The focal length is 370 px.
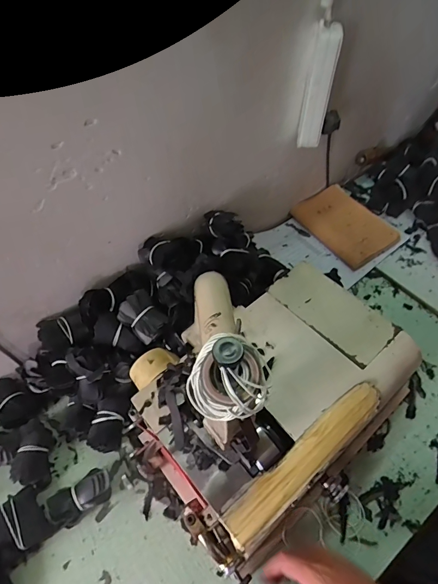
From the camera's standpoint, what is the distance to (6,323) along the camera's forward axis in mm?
536

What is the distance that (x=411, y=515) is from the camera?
1.659 ft

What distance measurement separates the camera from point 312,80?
57.4cm

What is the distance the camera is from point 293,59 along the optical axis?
22.30 inches

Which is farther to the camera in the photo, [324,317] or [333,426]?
[324,317]

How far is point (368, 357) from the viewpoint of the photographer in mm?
495

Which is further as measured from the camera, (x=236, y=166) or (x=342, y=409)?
(x=236, y=166)

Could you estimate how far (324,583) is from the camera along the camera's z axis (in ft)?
1.195

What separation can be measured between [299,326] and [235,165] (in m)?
0.302

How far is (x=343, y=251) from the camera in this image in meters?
0.767

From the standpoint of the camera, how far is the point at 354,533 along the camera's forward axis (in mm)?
497

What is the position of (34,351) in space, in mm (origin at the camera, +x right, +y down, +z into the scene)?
(-304, 98, 610)

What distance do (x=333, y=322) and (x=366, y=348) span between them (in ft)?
0.184

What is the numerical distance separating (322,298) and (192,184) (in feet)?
0.919

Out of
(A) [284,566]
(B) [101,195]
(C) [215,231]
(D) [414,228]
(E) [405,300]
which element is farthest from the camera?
(D) [414,228]

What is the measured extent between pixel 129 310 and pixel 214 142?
0.975 feet

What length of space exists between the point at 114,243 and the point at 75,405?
253 millimetres

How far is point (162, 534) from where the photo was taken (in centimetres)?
50.4

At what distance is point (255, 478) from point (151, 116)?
0.470 metres

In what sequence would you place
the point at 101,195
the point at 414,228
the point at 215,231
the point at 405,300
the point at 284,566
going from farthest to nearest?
the point at 414,228
the point at 405,300
the point at 215,231
the point at 101,195
the point at 284,566

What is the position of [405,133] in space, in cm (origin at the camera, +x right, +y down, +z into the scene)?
(49.7, -42.1, 98.5)

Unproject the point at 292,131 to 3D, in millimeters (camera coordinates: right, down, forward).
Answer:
(133, -291, 668)

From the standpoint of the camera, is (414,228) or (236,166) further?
(414,228)
